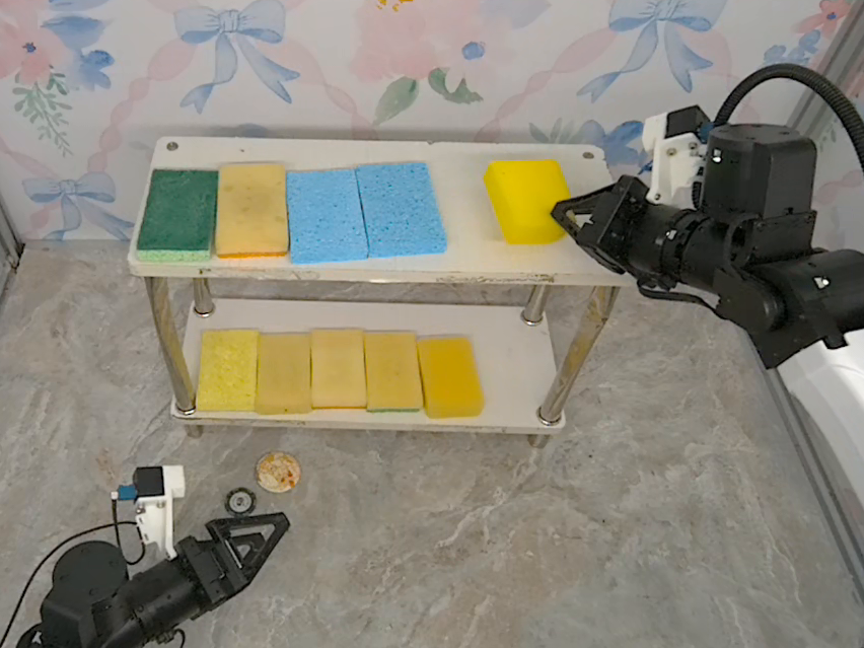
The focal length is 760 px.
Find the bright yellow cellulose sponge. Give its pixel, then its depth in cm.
(229, 377), 97.6 cm
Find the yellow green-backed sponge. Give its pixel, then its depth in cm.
(390, 357), 98.9 cm
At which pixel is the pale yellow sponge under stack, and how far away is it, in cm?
(250, 220), 74.4 cm
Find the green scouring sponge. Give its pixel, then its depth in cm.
(180, 211), 74.9 cm
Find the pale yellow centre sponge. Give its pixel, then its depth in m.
(284, 361), 0.991 m
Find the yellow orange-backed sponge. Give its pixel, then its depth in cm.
(338, 383), 96.3 cm
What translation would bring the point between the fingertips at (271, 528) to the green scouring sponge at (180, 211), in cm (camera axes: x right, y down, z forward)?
-9.0, -31.5, -0.6
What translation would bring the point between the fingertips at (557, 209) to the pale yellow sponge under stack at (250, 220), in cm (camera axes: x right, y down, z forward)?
-29.4, 0.8, 2.2
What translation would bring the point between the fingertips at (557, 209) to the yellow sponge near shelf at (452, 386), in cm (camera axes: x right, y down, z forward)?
-6.0, 18.9, 24.2
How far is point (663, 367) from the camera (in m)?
1.09
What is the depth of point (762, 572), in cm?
89.7
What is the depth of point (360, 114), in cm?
108.7
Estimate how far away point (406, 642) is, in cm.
84.5
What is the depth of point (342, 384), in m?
0.96
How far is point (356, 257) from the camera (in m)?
0.73
